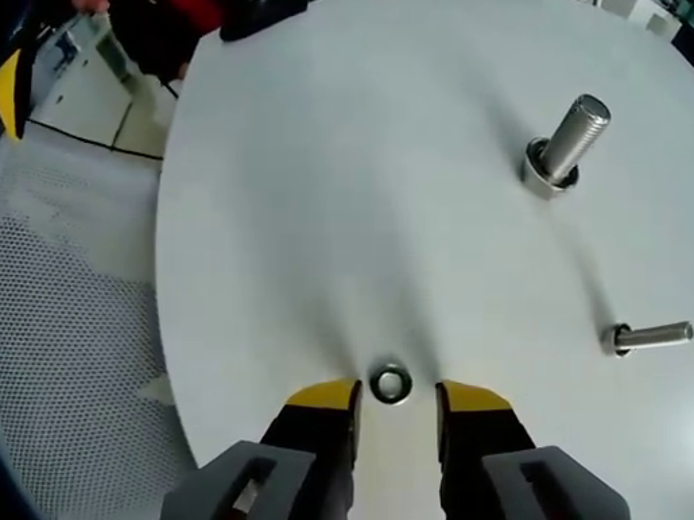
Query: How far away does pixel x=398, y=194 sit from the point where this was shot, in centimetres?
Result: 14.7 centimetres
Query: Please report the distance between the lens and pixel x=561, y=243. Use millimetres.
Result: 124 millimetres
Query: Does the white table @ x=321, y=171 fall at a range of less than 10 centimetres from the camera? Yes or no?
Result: No
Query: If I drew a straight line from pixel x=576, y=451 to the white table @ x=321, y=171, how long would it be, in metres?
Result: 0.217 metres
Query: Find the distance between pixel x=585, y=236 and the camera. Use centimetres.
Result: 12.2 centimetres
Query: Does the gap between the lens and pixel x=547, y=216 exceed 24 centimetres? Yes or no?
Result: No
